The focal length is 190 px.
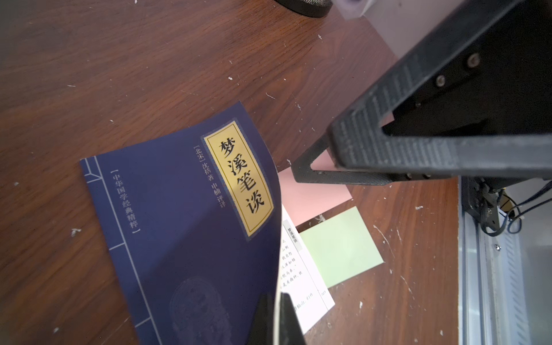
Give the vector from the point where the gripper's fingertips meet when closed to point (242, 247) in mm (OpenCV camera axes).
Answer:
(-27, -1, 63)

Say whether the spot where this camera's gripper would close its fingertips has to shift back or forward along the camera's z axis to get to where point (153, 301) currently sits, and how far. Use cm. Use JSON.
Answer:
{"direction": "forward", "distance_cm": 3.3}

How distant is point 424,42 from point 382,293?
0.686 feet

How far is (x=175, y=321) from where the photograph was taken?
12.8cm

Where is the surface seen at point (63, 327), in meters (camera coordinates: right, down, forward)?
(-0.124, 0.079, 0.112)

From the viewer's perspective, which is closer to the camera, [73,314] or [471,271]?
[73,314]

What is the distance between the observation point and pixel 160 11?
0.229m

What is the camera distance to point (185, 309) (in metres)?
0.132

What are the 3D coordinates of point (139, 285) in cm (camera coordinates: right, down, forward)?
(-9.1, 6.4, 12.9)

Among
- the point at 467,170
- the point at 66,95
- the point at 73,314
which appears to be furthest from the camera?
the point at 66,95

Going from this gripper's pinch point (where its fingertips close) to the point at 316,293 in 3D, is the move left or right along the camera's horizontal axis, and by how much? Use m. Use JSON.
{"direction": "right", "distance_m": 0.036}

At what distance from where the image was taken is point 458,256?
26.4cm

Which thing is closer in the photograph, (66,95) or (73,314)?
(73,314)

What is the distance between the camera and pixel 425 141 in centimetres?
6.5

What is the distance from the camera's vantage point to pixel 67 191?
13.6cm

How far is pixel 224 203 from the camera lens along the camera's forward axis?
6.55 inches

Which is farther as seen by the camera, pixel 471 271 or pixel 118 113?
pixel 471 271

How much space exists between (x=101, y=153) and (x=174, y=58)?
0.407 feet

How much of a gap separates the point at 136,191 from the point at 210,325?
107 mm

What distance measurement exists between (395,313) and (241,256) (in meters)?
0.167

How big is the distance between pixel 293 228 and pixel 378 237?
4.27 inches

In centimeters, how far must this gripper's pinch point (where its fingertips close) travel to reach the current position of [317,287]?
9.6

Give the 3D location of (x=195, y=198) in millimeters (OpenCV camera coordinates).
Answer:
(-66, 13, 160)

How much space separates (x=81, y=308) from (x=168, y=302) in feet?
0.158

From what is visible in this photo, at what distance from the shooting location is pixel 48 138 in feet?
0.471

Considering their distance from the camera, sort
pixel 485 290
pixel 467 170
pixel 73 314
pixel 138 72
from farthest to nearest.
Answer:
pixel 485 290 > pixel 138 72 > pixel 73 314 > pixel 467 170

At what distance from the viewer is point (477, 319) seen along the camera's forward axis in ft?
0.774
